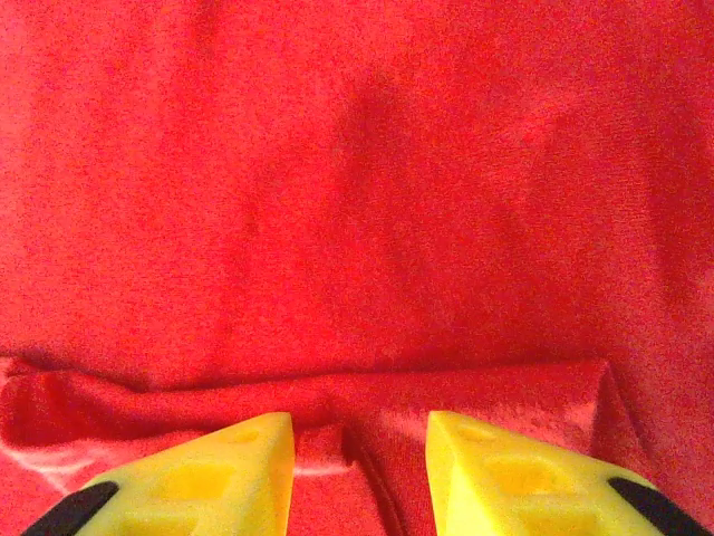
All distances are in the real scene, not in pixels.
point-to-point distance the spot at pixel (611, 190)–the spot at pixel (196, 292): 107 millimetres.
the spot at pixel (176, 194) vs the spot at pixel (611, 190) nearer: The spot at pixel (611, 190).
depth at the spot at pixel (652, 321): 85 millimetres.
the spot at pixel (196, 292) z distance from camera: 128 millimetres.
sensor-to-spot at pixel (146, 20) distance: 109 millimetres.
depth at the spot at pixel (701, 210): 77 millimetres.
